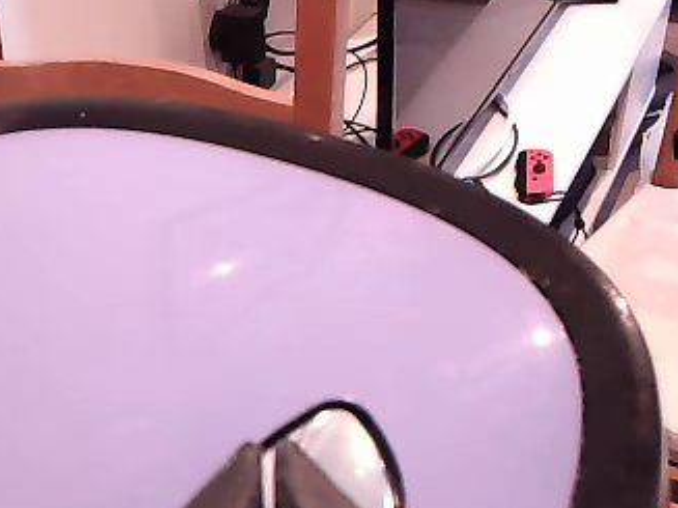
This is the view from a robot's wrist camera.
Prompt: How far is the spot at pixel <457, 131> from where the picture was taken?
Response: 107.3 centimetres.

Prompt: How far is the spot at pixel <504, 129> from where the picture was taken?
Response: 109.7 centimetres.

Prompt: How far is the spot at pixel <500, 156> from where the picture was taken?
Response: 104.9 centimetres.

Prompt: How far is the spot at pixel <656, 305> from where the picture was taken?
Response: 80.2 centimetres.

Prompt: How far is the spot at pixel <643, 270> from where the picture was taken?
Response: 83.9 centimetres.

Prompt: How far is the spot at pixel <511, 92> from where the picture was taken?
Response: 117.3 centimetres.

